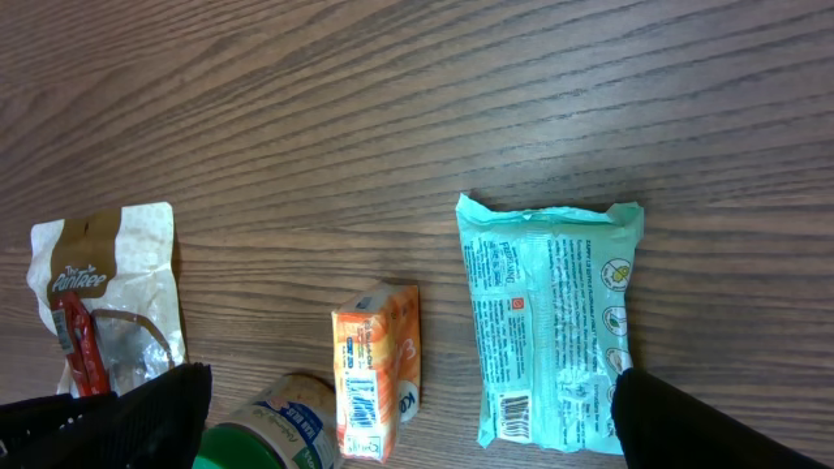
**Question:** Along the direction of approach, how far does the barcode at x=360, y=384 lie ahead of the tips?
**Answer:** Roughly 2.9 inches.

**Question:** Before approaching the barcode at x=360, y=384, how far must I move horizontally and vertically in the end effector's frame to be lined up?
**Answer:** Aligning the claw with the barcode at x=360, y=384 in the gripper frame takes 1.0 inches to the left and 2.8 inches down.

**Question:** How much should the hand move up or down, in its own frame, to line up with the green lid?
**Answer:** The green lid is 4.1 inches down.

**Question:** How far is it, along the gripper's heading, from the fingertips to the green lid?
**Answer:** 2.8 inches forward.

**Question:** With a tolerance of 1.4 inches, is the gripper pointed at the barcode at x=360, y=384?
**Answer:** no

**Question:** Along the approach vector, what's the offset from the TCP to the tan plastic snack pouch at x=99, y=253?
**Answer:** Around 7.5 inches forward.

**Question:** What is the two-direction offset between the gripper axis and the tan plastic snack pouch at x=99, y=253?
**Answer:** You'd move 8.9 inches to the left and 2.6 inches down.

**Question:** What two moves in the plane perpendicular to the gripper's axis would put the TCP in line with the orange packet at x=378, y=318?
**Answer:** To center the orange packet at x=378, y=318 on the tool axis, the gripper moves 0.6 inches to the left and 1.6 inches down.

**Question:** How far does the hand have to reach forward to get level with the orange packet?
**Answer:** 3.2 inches more.

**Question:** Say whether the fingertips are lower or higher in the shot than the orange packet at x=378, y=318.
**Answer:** The fingertips are lower in the shot.

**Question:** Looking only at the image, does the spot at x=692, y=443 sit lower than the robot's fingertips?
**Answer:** Yes.

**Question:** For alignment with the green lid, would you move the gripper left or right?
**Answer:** From what I can see, left.

